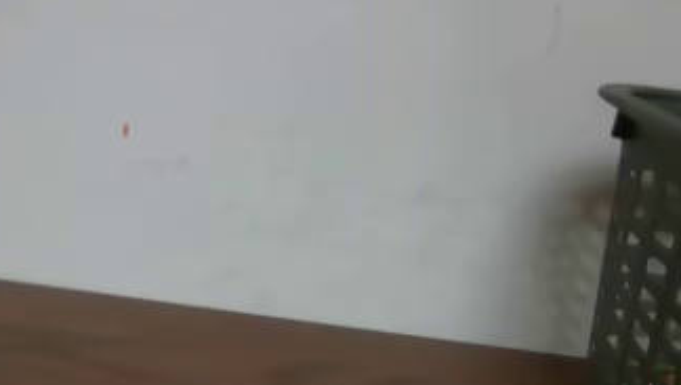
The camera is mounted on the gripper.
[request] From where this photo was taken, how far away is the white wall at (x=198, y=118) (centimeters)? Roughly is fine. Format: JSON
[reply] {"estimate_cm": 62}
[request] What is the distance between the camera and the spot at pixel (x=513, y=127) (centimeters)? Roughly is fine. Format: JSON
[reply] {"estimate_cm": 61}
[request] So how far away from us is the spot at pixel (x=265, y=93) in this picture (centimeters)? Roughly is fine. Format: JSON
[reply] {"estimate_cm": 61}
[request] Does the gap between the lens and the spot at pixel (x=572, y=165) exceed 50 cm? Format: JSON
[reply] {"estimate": true}
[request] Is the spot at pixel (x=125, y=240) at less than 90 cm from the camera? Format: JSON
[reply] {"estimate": true}
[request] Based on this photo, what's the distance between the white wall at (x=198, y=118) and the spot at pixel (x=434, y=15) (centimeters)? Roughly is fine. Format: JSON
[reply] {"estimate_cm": 23}
